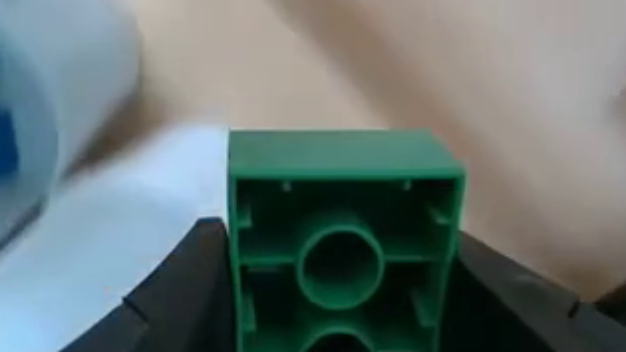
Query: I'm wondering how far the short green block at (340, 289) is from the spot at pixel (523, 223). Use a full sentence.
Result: The actual distance between the spot at pixel (523, 223) and the short green block at (340, 289) is close to 15.1 cm.
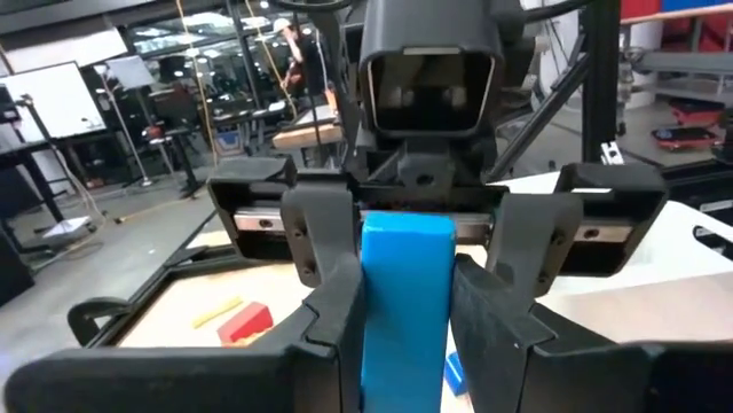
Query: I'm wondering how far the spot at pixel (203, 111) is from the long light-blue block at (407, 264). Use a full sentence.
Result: The actual distance between the long light-blue block at (407, 264) and the spot at pixel (203, 111) is close to 446.1 cm.
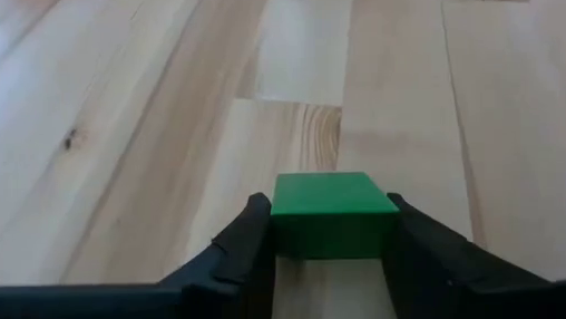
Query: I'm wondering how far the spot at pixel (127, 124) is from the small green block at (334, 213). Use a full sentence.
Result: The actual distance between the small green block at (334, 213) and the spot at pixel (127, 124) is close to 9.7 cm.
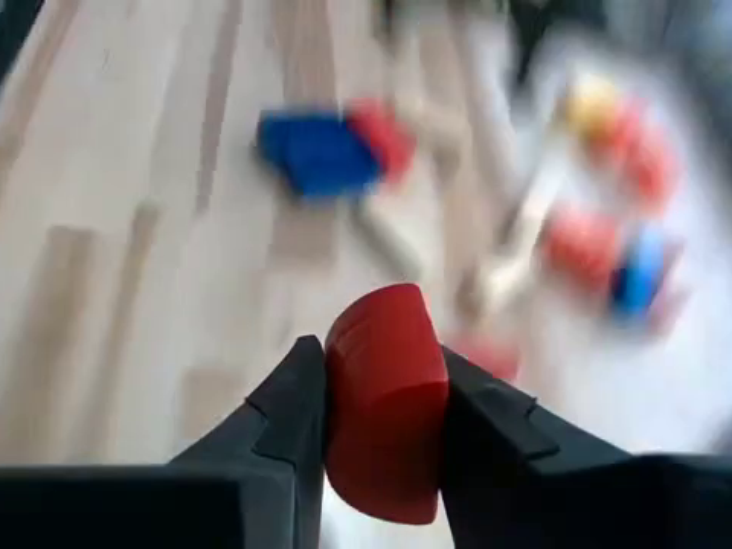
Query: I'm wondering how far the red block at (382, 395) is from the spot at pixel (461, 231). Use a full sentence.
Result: The actual distance between the spot at pixel (461, 231) and the red block at (382, 395) is close to 33.6 cm.
